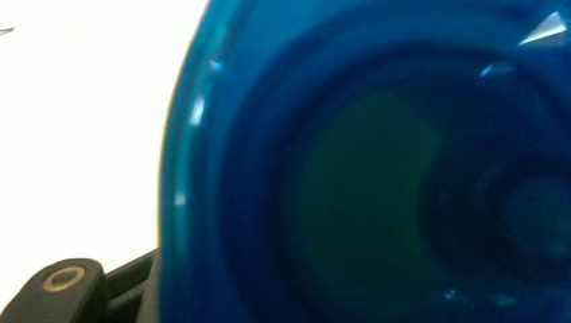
Prompt: What's the length of the vector from point (88, 102) to point (35, 245)? (in meters) Roughly is fine. Digits only.
Response: 0.13

Prompt: In this picture, how far from the camera is point (12, 108)? (in meters) Roughly is fine. Digits only.
Response: 0.26

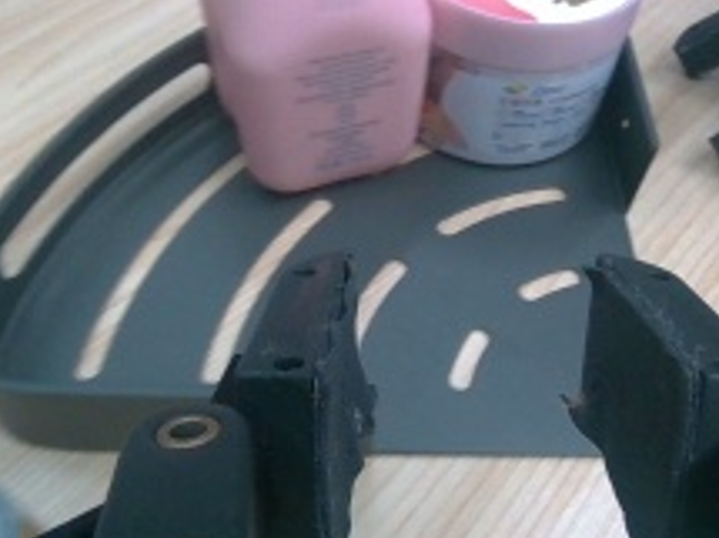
Prompt: What's the length of the vector from the bottle near (309, 31) to point (326, 178)? (in meters) Roughly is fine. Digits only.
Response: 0.07

Prompt: In this picture, how far from the camera is the bottle near (309, 31)? (in meters) Roughly is fine. Digits only.
Response: 0.22

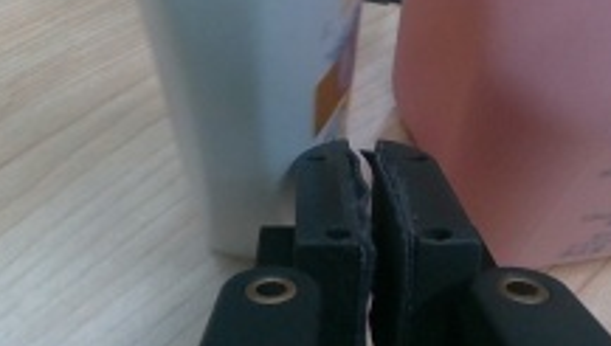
Prompt: What's the length of the vector from the white bottle near (257, 18) to point (111, 144)? (in meters) Roughly is fine. Digits only.
Response: 0.09

Prompt: In this picture, how far from the camera is point (111, 144)? (in meters) Roughly is fine. Digits only.
Response: 0.16

